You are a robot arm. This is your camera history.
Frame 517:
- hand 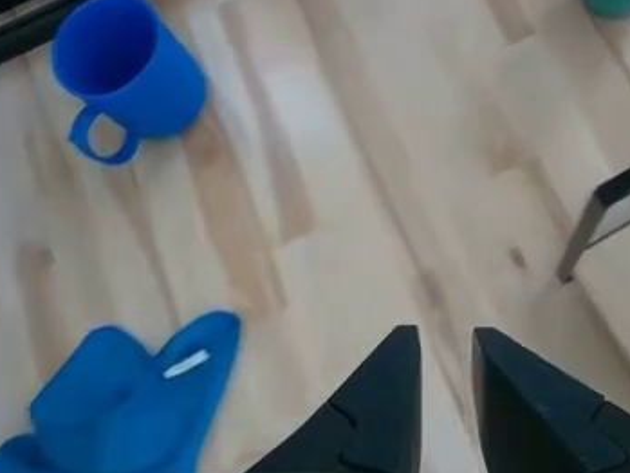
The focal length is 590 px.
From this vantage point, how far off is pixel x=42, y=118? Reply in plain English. About 576 millimeters from the camera.
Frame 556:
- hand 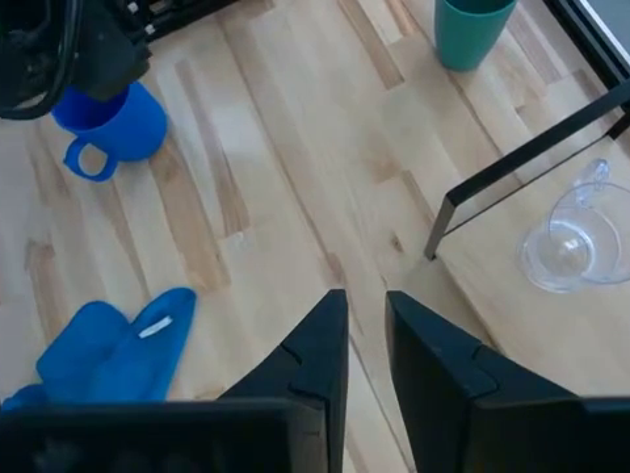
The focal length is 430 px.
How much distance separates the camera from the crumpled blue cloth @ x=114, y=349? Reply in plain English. Estimated at 442 millimeters.
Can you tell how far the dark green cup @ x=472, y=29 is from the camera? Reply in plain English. Looks like 392 millimeters.
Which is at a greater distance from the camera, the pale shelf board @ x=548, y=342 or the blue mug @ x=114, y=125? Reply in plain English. The farther one is the blue mug.
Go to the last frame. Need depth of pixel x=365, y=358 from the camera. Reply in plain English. It's roughly 416 millimeters from the lens.
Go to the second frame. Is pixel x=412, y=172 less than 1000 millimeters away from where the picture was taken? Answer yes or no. Yes
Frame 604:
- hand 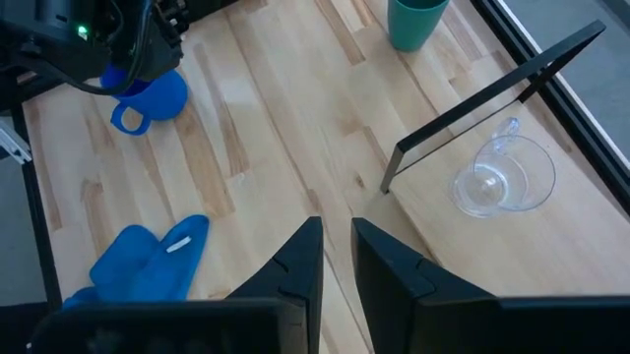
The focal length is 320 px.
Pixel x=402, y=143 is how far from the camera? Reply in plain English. That's 262 millimeters.
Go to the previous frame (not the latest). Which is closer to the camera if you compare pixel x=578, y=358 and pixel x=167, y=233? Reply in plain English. The closer one is pixel x=578, y=358.
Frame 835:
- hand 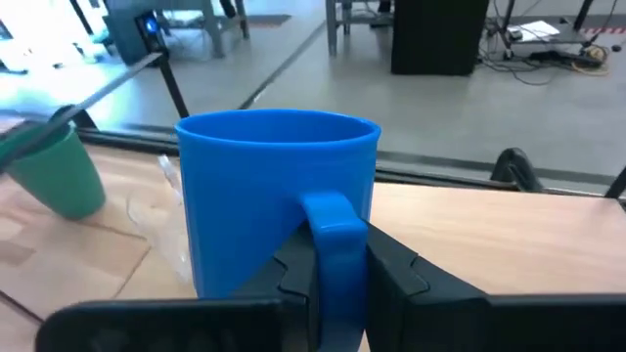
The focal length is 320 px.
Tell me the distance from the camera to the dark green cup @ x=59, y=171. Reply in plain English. It's about 345 millimeters away.
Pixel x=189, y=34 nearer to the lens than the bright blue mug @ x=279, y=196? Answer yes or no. No
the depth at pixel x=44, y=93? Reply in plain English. The depth is 2843 millimeters.
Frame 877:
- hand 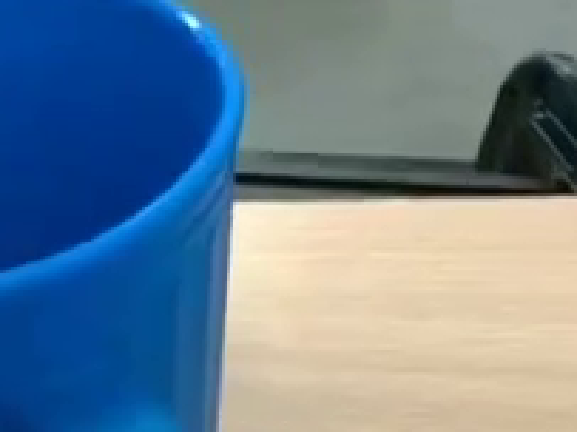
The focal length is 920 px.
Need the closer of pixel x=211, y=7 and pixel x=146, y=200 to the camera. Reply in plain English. Looks like pixel x=146, y=200.
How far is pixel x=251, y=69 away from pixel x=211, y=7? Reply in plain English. It comes to 277 millimeters.
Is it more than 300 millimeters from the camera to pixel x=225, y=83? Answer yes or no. No
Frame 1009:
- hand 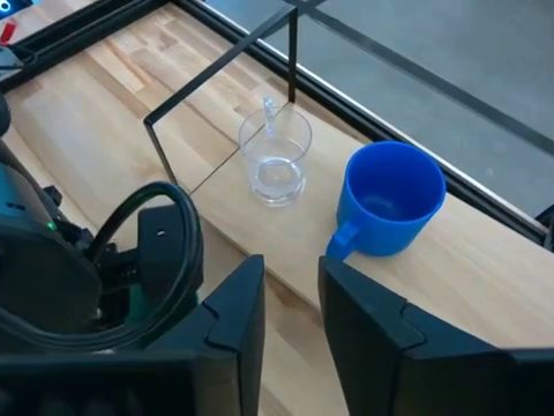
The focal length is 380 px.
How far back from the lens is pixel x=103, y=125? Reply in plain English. The depth is 545 millimeters.
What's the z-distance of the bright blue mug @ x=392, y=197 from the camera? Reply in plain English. Approximately 389 millimeters.
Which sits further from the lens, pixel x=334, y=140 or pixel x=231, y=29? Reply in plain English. Pixel x=231, y=29 is the farther one.
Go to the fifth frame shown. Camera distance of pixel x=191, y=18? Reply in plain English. About 131 millimeters from the camera.
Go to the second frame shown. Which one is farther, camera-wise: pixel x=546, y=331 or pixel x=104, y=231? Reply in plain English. Pixel x=104, y=231 lies farther out.
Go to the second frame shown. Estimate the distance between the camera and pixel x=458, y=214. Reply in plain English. Around 433 millimeters.
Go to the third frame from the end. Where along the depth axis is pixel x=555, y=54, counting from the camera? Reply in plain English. Roughly 2487 millimeters.
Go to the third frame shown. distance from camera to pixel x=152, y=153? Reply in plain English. 487 millimeters or so.
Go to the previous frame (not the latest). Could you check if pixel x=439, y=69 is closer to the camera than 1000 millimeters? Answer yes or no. No
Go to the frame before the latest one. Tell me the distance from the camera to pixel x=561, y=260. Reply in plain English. The depth is 245 millimeters.
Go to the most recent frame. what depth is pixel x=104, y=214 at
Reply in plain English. It's 474 millimeters away.
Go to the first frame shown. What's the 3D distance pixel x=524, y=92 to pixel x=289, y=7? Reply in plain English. Close to 222 millimeters.
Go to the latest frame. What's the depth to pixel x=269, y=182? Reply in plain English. The camera is 433 millimeters from pixel x=269, y=182.
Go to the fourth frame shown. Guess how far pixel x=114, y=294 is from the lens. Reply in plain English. That's 309 millimeters.
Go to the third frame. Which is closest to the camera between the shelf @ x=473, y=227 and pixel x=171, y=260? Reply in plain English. The shelf @ x=473, y=227, it seems.
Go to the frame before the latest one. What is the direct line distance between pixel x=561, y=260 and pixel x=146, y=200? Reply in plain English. Straight line: 132 millimeters.
